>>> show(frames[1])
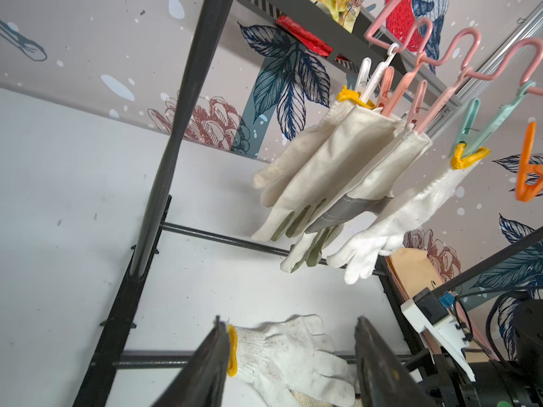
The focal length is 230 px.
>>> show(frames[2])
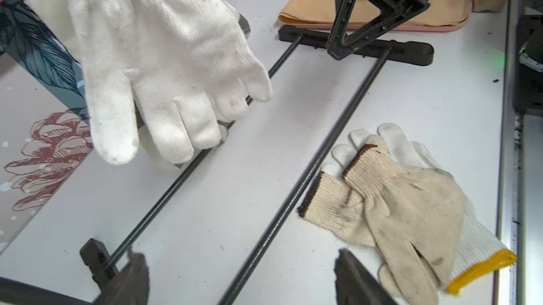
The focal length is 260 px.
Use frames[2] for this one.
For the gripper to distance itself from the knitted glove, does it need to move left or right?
Right.
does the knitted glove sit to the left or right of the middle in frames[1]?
Right.
